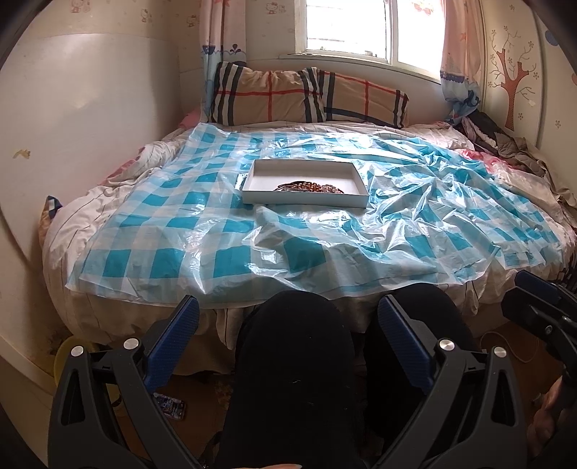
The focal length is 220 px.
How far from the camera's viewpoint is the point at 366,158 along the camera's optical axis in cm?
73.2

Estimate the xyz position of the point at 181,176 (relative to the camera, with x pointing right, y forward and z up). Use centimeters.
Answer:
(-32.0, 60.4, 17.7)

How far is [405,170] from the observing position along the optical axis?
62.4cm

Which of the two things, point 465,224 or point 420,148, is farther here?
point 420,148

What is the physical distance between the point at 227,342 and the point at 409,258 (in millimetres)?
308

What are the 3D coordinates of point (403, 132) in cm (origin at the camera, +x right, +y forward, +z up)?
(61.9, 97.6, 54.7)

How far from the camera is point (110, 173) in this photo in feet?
2.19

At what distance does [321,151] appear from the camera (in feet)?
2.65

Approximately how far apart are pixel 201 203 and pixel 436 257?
19.85 inches

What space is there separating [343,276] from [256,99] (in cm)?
111.2

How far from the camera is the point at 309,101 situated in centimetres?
107.2

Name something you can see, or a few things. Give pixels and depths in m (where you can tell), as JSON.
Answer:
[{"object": "crinkled blue-checked plastic sheet", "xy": [216, 231], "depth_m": 0.395}, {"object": "bed", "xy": [72, 231]}, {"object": "shallow white rectangular tray", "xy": [305, 199], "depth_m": 0.492}]

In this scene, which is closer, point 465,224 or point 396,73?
point 465,224

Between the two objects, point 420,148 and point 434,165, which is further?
point 420,148

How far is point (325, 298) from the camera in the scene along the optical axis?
28.2 centimetres

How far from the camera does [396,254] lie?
1.085 feet

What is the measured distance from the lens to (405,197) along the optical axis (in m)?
0.49

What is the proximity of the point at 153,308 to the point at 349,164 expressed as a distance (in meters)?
0.60
